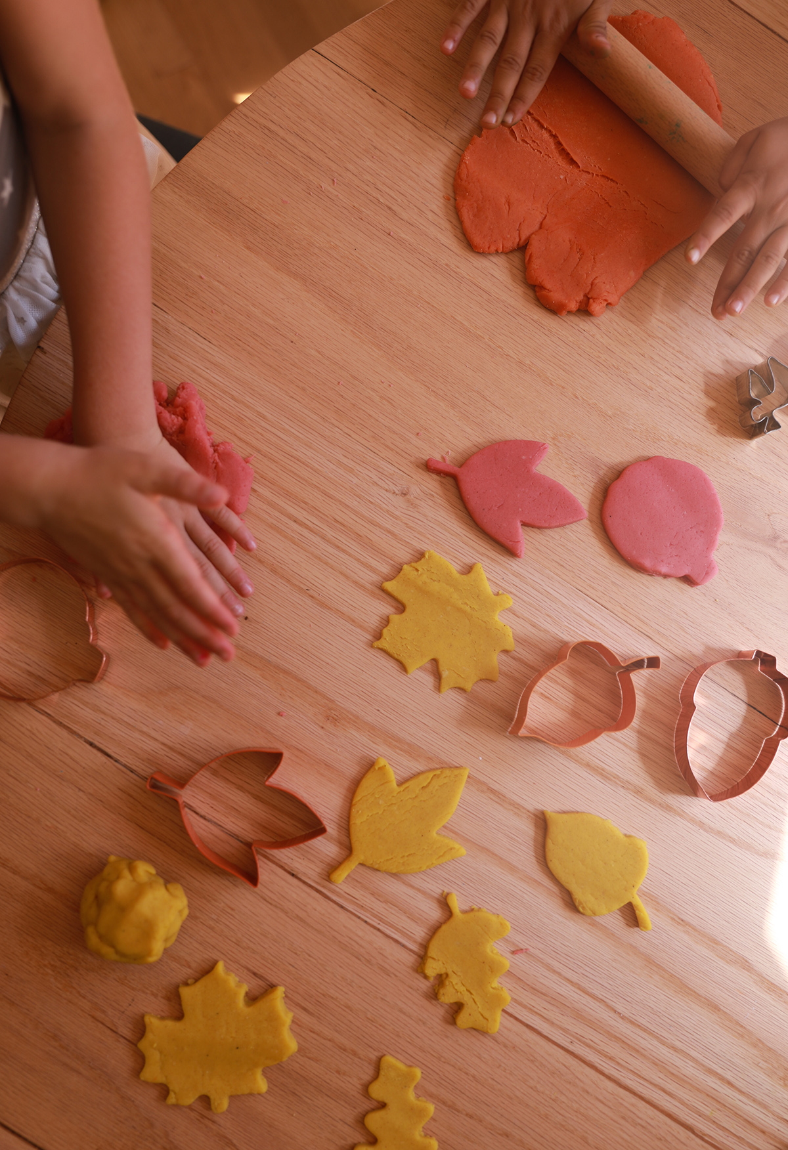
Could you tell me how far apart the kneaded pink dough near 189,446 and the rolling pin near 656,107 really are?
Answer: Around 311 mm
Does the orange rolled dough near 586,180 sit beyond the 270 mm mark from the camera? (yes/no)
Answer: Yes
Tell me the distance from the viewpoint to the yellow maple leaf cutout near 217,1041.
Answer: Around 464 mm
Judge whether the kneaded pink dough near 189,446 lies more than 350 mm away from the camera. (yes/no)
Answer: Yes
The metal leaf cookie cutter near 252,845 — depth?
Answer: Around 477 mm
